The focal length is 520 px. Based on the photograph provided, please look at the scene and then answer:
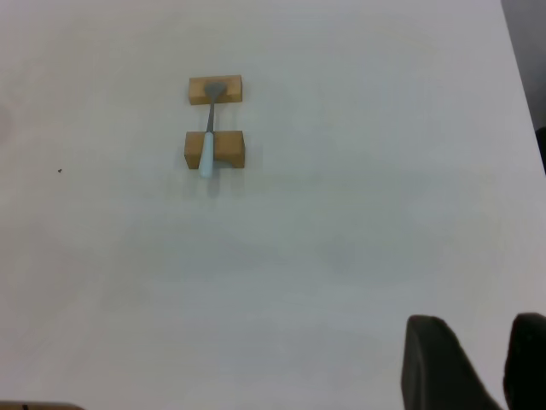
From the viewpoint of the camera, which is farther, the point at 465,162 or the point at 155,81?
the point at 155,81

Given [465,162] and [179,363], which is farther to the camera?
[465,162]

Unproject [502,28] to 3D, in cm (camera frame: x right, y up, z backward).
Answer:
(29.2, 22.6, -65.5)

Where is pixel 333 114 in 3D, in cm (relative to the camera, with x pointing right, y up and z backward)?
(7.4, 10.9, -59.7)

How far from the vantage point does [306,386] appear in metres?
0.45

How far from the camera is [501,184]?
1.774 feet

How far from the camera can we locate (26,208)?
1.810ft

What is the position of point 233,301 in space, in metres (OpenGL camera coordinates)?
(-0.033, -0.087, -0.489)

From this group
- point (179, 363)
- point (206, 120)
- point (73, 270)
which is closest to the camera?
point (179, 363)

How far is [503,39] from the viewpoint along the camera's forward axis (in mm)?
644

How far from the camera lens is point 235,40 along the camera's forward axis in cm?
66.5

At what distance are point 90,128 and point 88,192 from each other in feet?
0.29

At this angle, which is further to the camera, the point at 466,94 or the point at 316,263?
the point at 466,94

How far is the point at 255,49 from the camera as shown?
0.66 meters

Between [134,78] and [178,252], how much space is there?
0.816 feet

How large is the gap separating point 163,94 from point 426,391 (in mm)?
581

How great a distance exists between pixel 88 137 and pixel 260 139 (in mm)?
197

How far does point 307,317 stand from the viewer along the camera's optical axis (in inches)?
18.86

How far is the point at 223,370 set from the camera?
1.505ft

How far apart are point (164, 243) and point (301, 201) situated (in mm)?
147

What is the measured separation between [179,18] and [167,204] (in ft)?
0.94

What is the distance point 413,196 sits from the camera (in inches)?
21.19

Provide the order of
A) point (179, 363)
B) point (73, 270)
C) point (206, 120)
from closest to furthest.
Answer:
point (179, 363) < point (73, 270) < point (206, 120)
